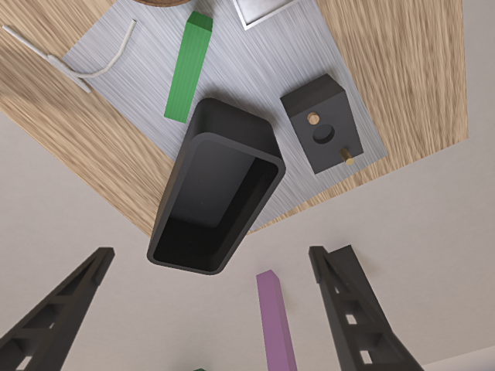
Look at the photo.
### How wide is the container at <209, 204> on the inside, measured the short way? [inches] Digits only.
4

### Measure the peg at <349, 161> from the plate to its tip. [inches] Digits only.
1

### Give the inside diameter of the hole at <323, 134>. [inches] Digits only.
1

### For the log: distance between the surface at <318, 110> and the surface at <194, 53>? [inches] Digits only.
6

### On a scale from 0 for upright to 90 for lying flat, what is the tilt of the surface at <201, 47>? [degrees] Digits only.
90

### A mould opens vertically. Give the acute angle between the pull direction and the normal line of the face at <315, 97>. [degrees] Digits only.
90

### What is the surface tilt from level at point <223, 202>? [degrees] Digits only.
1

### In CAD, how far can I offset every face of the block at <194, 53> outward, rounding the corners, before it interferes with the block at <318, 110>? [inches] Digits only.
4

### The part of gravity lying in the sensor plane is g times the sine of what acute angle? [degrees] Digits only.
37

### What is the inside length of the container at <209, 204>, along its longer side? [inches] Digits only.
8

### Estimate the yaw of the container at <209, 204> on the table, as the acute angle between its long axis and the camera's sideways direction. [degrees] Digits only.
65

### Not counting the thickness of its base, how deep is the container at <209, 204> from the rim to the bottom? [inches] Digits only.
4

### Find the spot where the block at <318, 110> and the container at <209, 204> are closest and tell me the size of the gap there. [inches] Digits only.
1

